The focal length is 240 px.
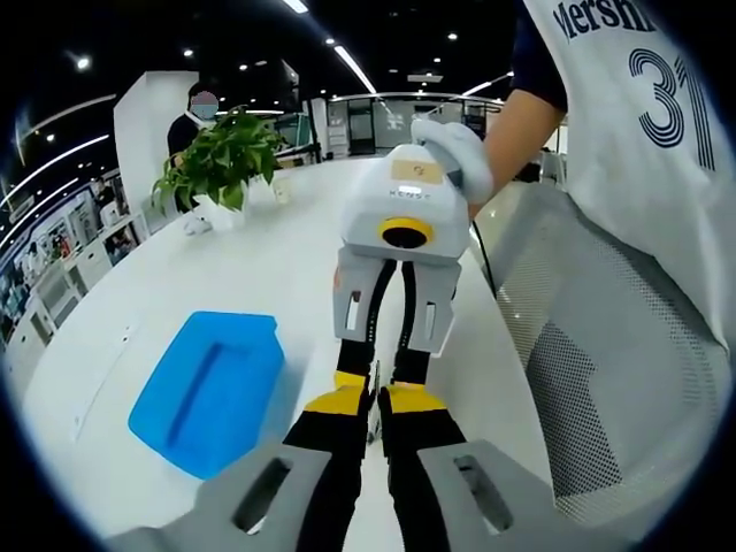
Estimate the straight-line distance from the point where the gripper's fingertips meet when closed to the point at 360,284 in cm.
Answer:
7.5

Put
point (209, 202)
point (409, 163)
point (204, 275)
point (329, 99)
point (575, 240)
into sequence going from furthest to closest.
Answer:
1. point (329, 99)
2. point (209, 202)
3. point (204, 275)
4. point (575, 240)
5. point (409, 163)

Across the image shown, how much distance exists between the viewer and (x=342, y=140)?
5.775m

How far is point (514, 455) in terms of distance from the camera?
13.2 cm

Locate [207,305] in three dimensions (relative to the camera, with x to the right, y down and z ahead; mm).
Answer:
(-265, 45, 324)

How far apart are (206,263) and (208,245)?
12.3cm

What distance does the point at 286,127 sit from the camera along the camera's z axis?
194.46 inches

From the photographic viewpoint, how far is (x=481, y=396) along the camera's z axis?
18.8 centimetres

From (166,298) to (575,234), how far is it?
2.197ft

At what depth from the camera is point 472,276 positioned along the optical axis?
34.2cm

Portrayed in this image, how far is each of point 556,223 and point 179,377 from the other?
0.487 metres

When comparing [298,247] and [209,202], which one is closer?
[298,247]

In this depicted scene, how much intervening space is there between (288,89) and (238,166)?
1.413 meters

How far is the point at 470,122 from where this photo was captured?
15.810ft

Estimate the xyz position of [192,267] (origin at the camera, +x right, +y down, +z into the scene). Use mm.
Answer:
(-405, -23, 439)

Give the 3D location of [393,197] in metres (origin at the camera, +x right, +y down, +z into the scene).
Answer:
(0.010, -0.037, 0.109)

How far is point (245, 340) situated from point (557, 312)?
369 millimetres

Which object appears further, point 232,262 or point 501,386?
point 232,262

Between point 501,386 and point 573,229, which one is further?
point 573,229

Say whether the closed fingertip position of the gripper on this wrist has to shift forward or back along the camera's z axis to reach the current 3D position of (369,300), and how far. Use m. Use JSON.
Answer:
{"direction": "forward", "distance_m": 0.048}

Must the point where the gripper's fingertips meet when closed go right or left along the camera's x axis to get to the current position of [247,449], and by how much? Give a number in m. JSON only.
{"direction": "left", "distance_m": 0.106}

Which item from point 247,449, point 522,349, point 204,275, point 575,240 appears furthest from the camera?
point 204,275

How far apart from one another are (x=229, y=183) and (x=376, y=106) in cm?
639.0

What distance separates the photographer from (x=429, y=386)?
0.671ft

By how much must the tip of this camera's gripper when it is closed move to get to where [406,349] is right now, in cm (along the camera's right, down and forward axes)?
(1.9, -1.2, 3.7)

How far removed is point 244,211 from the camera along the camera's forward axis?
604 mm

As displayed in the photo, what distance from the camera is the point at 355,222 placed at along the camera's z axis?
12.6 centimetres
